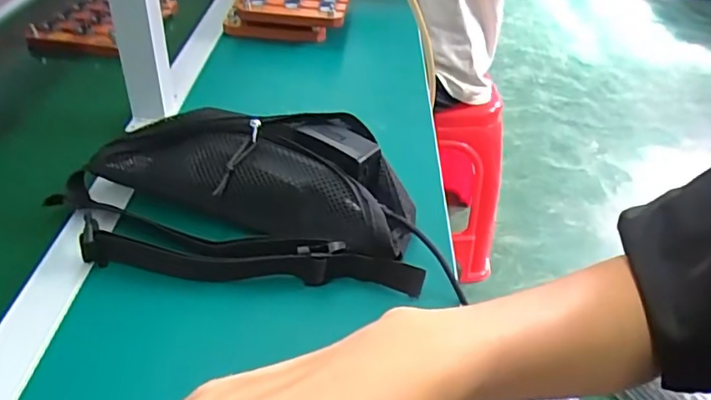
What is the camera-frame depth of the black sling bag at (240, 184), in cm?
48.9
